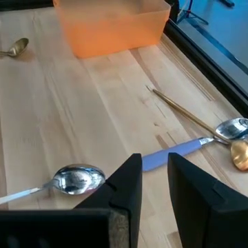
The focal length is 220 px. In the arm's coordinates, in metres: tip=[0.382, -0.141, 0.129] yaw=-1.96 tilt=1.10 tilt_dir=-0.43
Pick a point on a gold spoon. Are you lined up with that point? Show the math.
Gold spoon: pixel (240, 155)
Where the gripper would land if lowered vertically: (134, 241)
Gap right in the image ≈ 0.129 m
Gap up in the image ≈ 0.095 m
Image right, in the arm's axes = (cos(yaw), sin(yaw)) = (cos(-1.96), sin(-1.96)) = (-0.379, -0.925)
Image up, in the arm's axes = (-sin(yaw), cos(yaw)) = (0.925, -0.379)
Move = gap right × image right + gap up × image up = 0.129 × (-0.379, -0.925) + 0.095 × (0.925, -0.379) = (0.039, -0.155) m
Target = tip + move = (0.382, -0.141) + (0.039, -0.155) = (0.421, -0.296) m
Length of the move = √(0.039² + (-0.155)²) = 0.160 m
Lined up (within 0.02 m)? 0.160 ≥ 0.02, so no
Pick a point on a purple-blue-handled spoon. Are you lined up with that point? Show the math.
Purple-blue-handled spoon: pixel (185, 146)
Where the gripper would land if lowered vertically: (134, 241)
Gap right in the image ≈ 0.063 m
Gap up in the image ≈ 0.108 m
Image right, in the arm's axes = (cos(yaw), sin(yaw)) = (cos(-1.96), sin(-1.96)) = (-0.379, -0.925)
Image up, in the arm's axes = (-sin(yaw), cos(yaw)) = (0.925, -0.379)
Move = gap right × image right + gap up × image up = 0.063 × (-0.379, -0.925) + 0.108 × (0.925, -0.379) = (0.076, -0.099) m
Target = tip + move = (0.382, -0.141) + (0.076, -0.099) = (0.458, -0.240) m
Length of the move = √(0.076² + (-0.099)²) = 0.125 m
Lined up (within 0.02 m)? 0.125 ≥ 0.02, so no
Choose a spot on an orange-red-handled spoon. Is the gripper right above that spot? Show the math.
Orange-red-handled spoon: pixel (75, 181)
Where the gripper would land if lowered vertically: (134, 241)
Gap right in the image ≈ -0.064 m
Gap up in the image ≈ 0.055 m
Image right, in the arm's axes = (cos(yaw), sin(yaw)) = (cos(-1.96), sin(-1.96)) = (-0.379, -0.925)
Image up, in the arm's axes = (-sin(yaw), cos(yaw)) = (0.925, -0.379)
Move = gap right × image right + gap up × image up = -0.064 × (-0.379, -0.925) + 0.055 × (0.925, -0.379) = (0.075, 0.038) m
Target = tip + move = (0.382, -0.141) + (0.075, 0.038) = (0.457, -0.103) m
Length of the move = √(0.075² + 0.038²) = 0.084 m
Lined up (within 0.02 m)? 0.084 ≥ 0.02, so no
